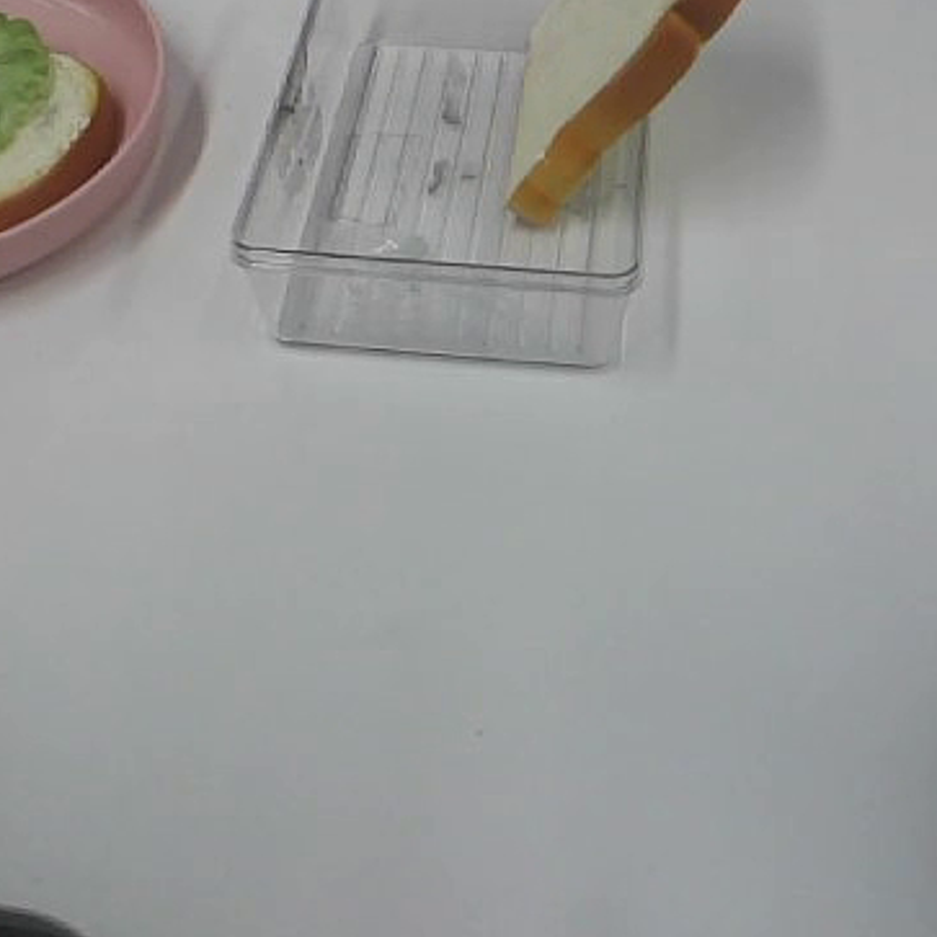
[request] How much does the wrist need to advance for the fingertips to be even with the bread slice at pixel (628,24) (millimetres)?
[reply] 348 millimetres.
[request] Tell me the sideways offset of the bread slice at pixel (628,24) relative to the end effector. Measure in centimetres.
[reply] 7.0 centimetres to the right.
